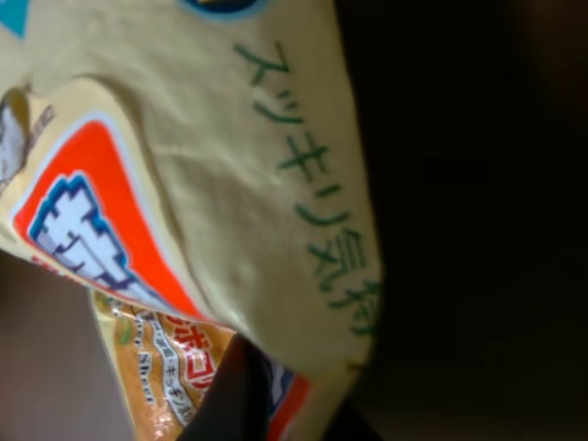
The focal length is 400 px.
the depth at pixel x=237, y=254? 6.6cm
What's the distance from my viewpoint to pixel x=250, y=390? 6.7cm
please estimate depth for pixel x=580, y=76 8.4cm
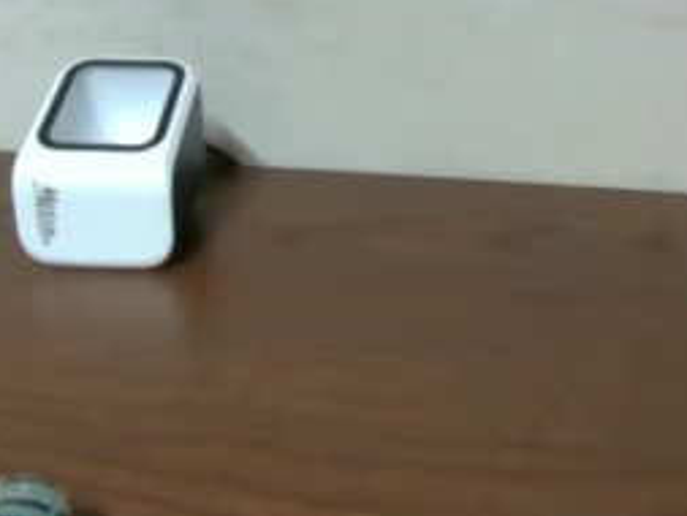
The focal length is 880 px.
the depth at pixel x=530, y=150? 58.6cm
What's the distance from my viewpoint to pixel x=539, y=444? 36.7cm
please estimate depth for pixel x=31, y=44 62.0cm
